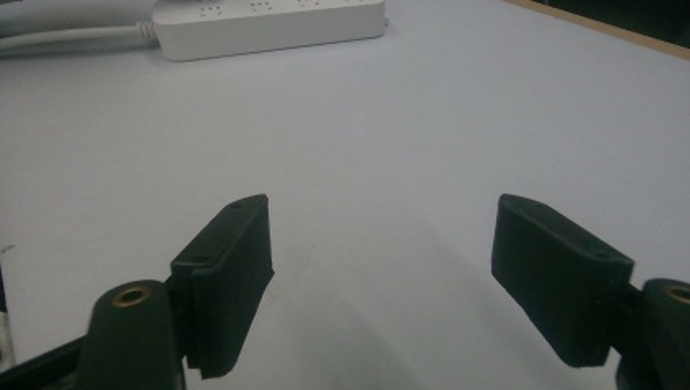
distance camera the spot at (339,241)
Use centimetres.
17.3 centimetres.

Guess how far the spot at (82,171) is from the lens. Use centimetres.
20.1 centimetres.

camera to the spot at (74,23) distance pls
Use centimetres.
34.4 centimetres.

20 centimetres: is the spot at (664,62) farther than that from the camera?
Yep.

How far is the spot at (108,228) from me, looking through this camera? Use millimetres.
174 millimetres.

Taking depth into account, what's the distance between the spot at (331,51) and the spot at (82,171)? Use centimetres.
21.4 centimetres.

